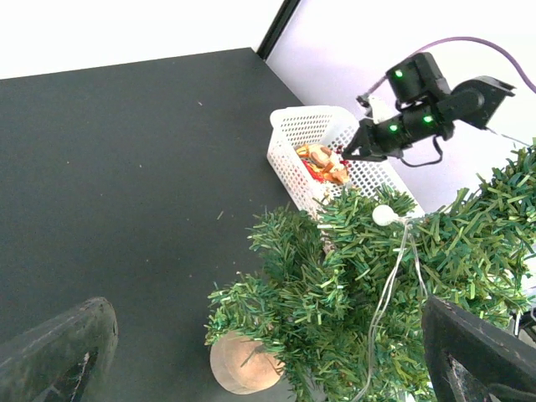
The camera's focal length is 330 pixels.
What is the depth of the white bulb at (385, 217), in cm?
23.6
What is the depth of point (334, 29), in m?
0.849
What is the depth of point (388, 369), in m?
0.222
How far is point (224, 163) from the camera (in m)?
0.657
